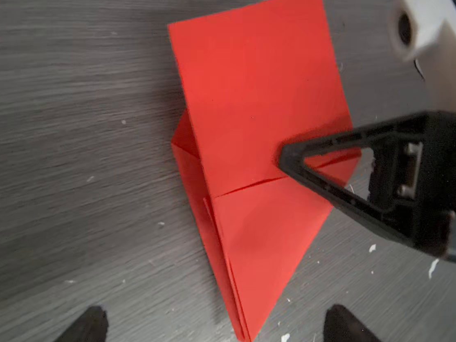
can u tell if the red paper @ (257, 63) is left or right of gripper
Right
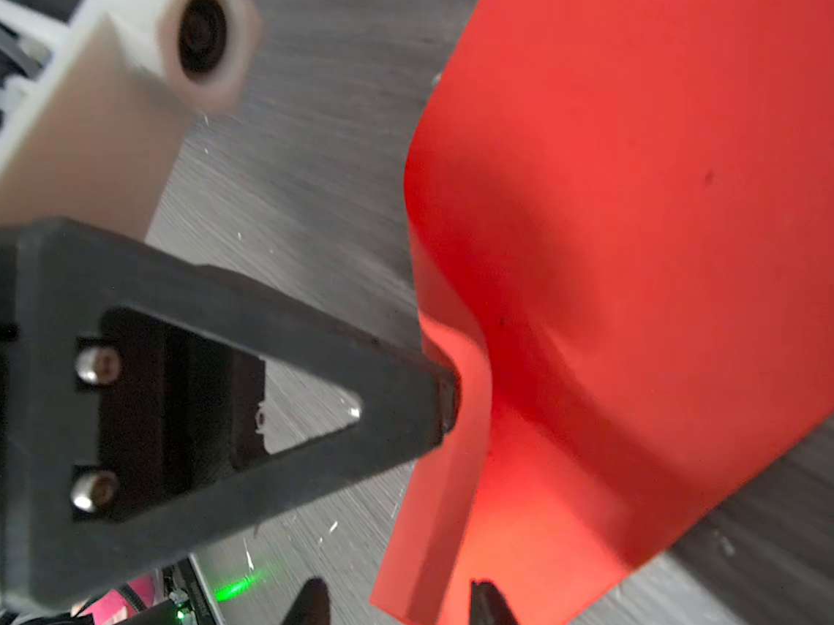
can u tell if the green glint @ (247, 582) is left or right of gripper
Left
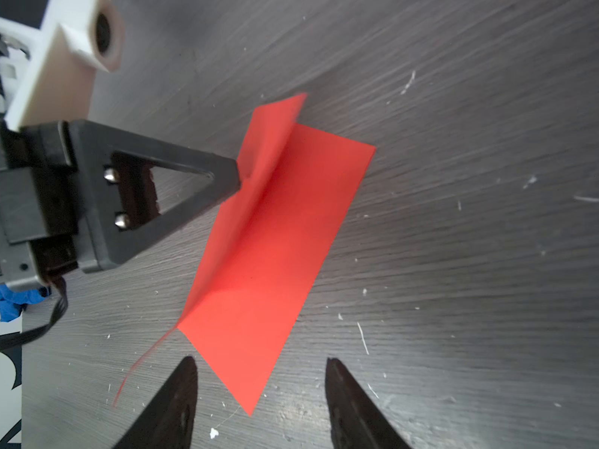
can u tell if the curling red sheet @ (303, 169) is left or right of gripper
Right
